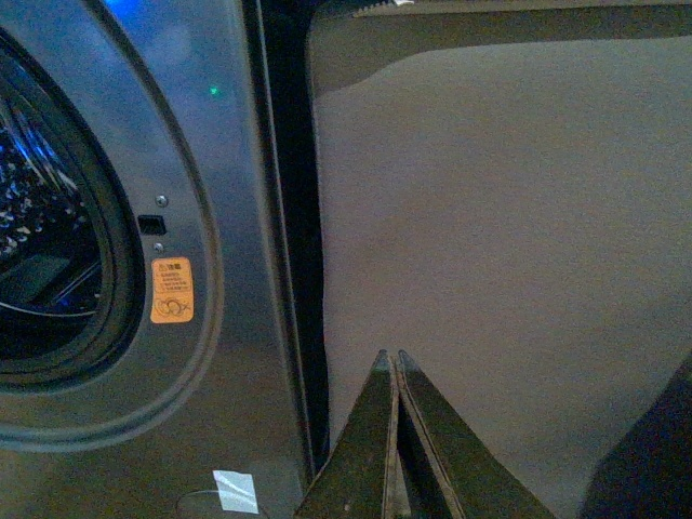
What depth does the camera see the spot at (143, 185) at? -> Somewhere near 11.2 inches.
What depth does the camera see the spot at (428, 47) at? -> Somewhere near 9.4 inches.
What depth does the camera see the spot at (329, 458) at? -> Somewhere near 2.6 inches.
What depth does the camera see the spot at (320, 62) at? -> Somewhere near 9.9 inches.
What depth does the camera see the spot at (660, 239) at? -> Somewhere near 10.9 inches.
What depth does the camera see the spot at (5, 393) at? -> Somewhere near 16.2 inches.
